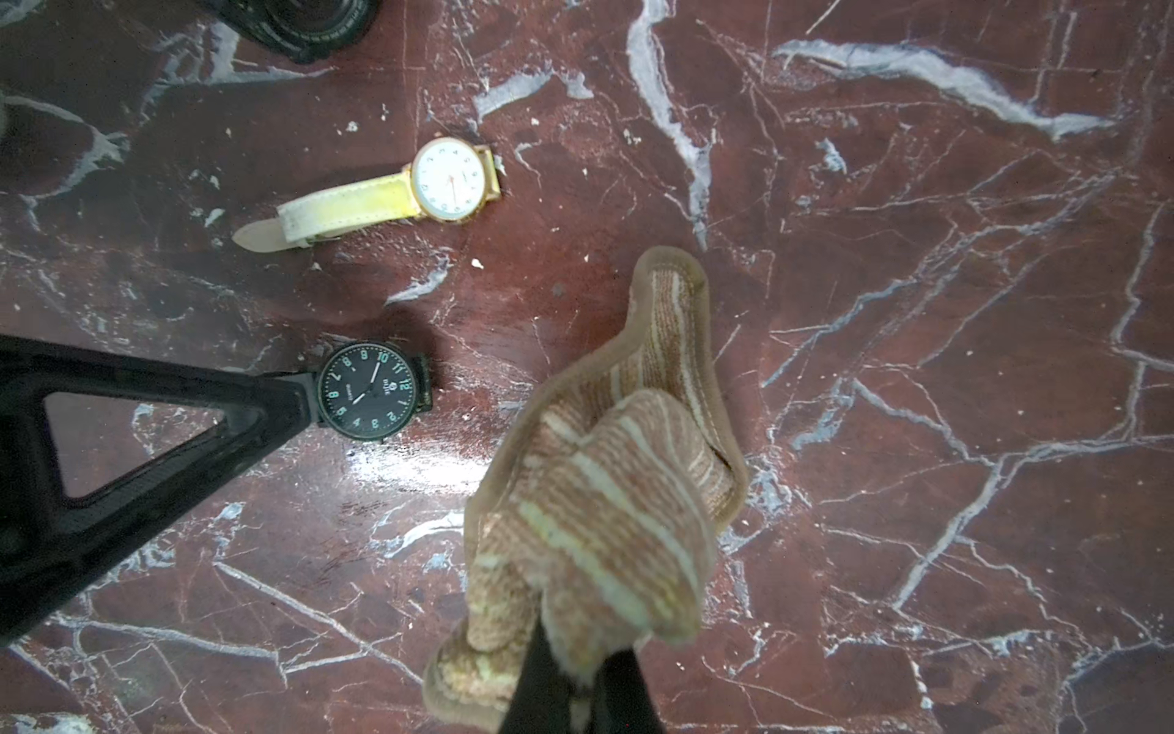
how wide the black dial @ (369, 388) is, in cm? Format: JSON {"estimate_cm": 4.1}
